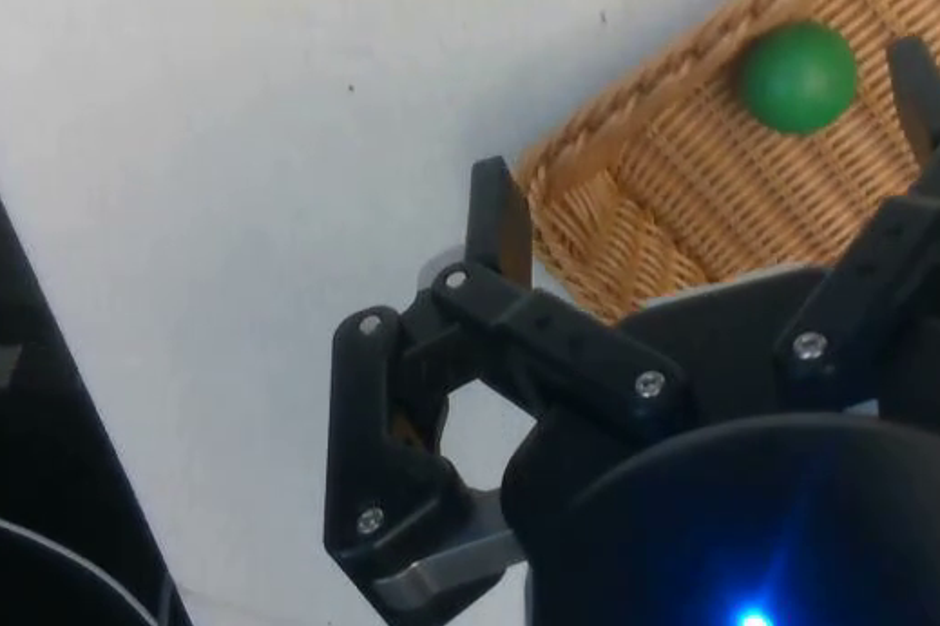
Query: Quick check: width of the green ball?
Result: 4.2 centimeters
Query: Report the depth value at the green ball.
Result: 40.0 centimeters
